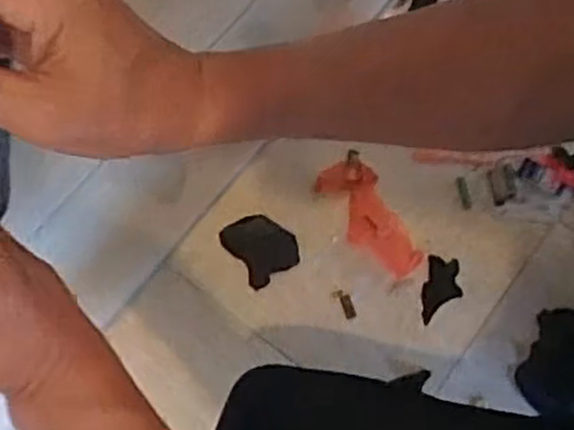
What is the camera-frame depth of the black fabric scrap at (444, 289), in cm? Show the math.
Opposite edges: (439, 256), (426, 325)
Real span across the line of sight ≈ 7.2 cm
Span in pixels = √((439 − 426)² + (325 − 256)²) = 70 px
Focal length ≈ 800 px
Distance = focal length × real span ÷ span in pixels = 800 × 7.2 ÷ 70 = 82.3 cm
